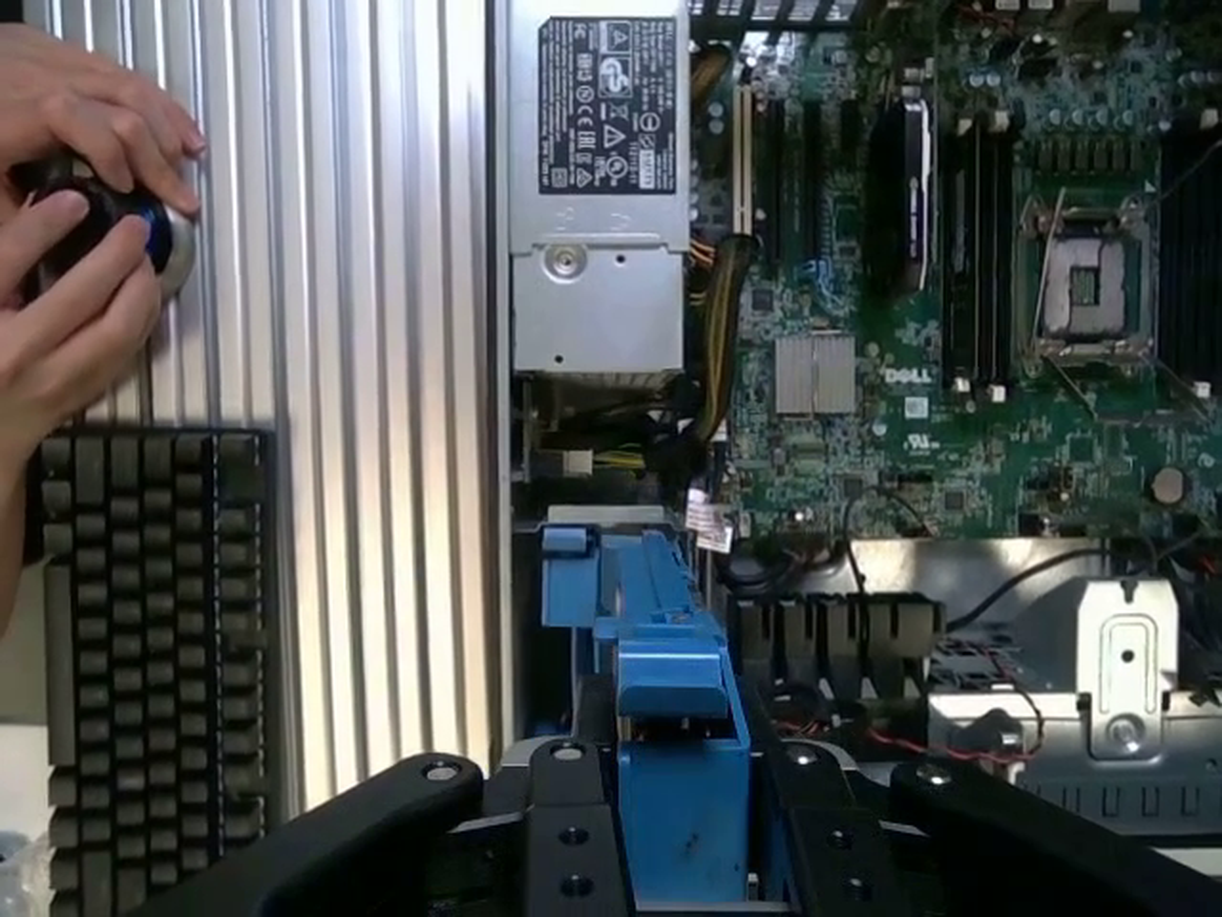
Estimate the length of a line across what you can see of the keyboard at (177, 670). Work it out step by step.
Physical size ≈ 11.9 cm
Edge pixels: (47, 673), (269, 669)
Apparent size = √((269 − 47)² + (673 − 669)²) = 222 px
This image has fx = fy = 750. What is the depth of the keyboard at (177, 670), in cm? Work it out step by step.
Depth = focal length × physical size / apparent size = 750 × 11.9 / 222 = 40.2 cm
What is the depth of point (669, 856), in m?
0.113
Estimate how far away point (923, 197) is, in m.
0.352
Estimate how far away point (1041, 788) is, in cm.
35.2
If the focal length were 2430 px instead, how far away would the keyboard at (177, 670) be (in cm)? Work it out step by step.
Depth = focal length × physical size / apparent size = 2430 × 11.9 / 222 = 130.3 cm
